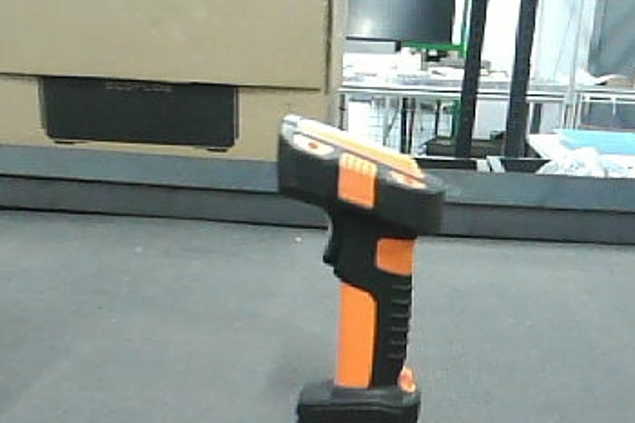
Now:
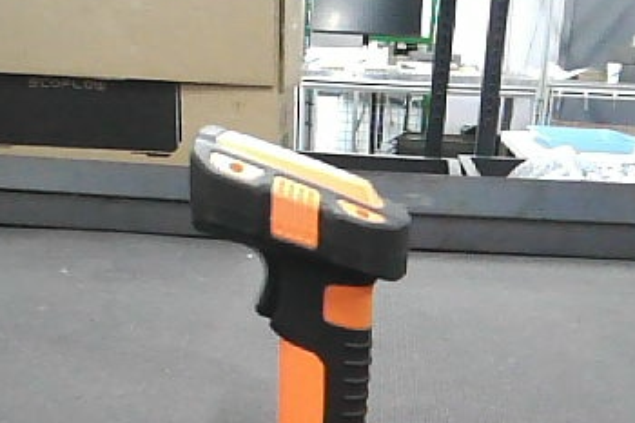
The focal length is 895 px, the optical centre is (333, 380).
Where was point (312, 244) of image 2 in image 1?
[370, 204]
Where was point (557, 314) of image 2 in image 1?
[572, 288]
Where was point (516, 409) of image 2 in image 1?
[532, 359]
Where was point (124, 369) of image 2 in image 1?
[200, 325]
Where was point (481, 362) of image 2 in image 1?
[504, 324]
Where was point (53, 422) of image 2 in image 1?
[148, 361]
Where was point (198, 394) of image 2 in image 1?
[264, 344]
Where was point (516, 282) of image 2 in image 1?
[537, 262]
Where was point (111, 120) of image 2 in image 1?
[176, 119]
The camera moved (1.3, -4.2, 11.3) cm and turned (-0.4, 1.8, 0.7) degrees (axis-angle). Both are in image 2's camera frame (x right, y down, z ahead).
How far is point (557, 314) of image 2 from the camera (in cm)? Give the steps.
Match in image 1: (572, 288)
Lens distortion: small
Corrected for the turn = (572, 288) rotated by (0.4, -1.8, -0.7) degrees = (541, 280)
Parallax in y = 280 - 314 = -34 px
Pixels from centre = 280 - 380 = -100 px
Depth = (focal length * move down - pixels from centre * move ahead) / parallax = (895 * (-4.2) - (-100) * 11.3) / (-34) = (-3759 - (-1130)) / (-34) = -2629 / (-34) = 77.3 cm
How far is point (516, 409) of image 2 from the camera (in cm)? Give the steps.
Match in image 1: (532, 359)
Lens distortion: small
Corrected for the turn = (532, 359) rotated by (0.4, -1.8, -0.7) degrees = (502, 351)
Parallax in y = 351 - 409 = -58 px
Pixels from centre = 351 - 380 = -29 px
Depth = (focal length * move down - pixels from centre * move ahead) / parallax = (895 * (-4.2) - (-29) * 11.3) / (-58) = (-3759 - (-327.7)) / (-58) = -3431.3 / (-58) = 59.2 cm
